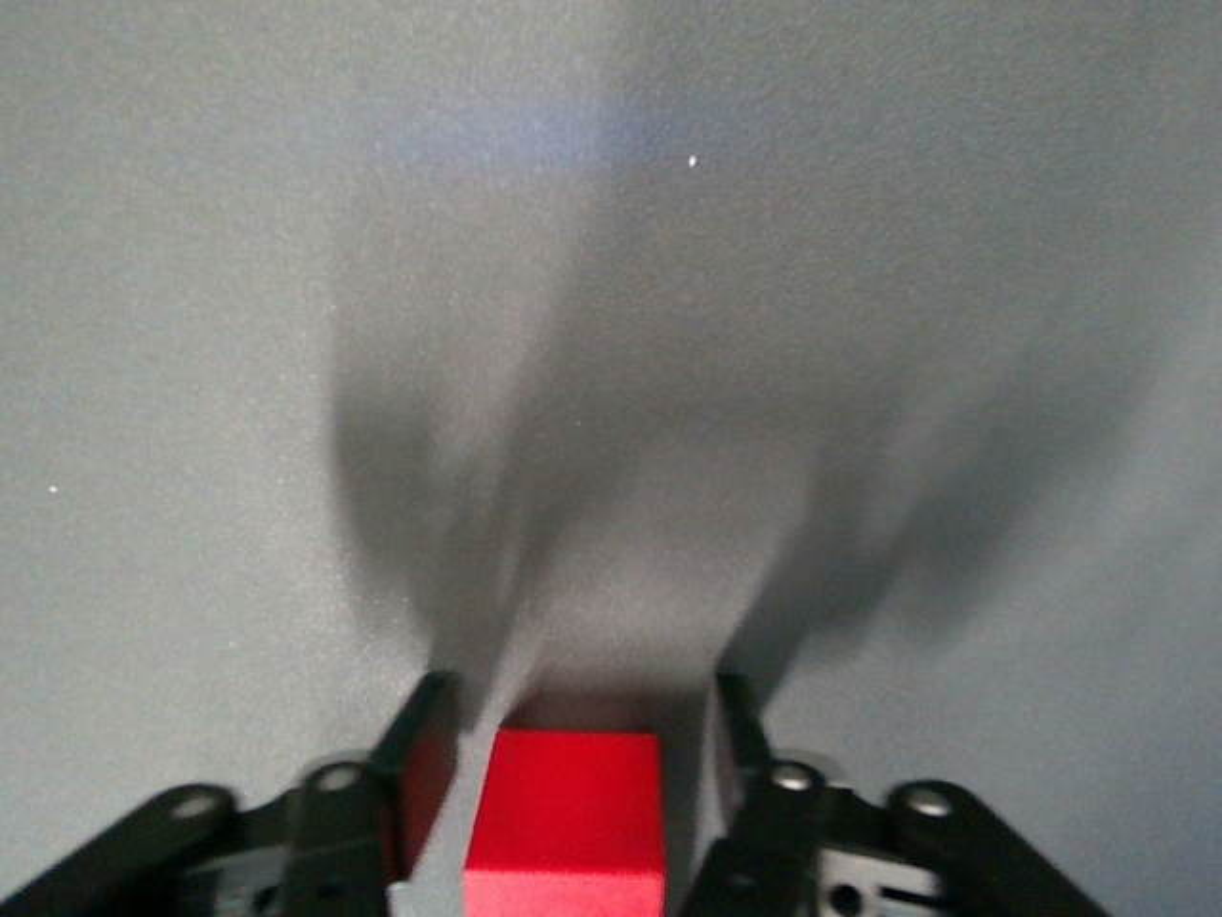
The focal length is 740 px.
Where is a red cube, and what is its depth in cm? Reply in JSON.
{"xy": [573, 824], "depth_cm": 12.7}
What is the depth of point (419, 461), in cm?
13.2
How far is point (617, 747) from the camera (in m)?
0.146
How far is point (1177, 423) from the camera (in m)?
0.129
